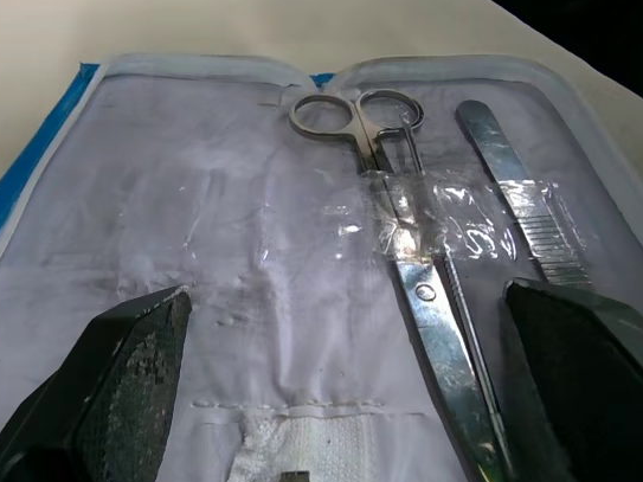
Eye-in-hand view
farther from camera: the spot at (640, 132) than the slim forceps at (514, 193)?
Yes
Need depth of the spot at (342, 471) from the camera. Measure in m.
0.079
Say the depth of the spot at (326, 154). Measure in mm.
141
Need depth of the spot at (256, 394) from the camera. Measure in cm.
8.9
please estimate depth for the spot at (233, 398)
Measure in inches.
3.5
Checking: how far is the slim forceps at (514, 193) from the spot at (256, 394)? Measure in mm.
87
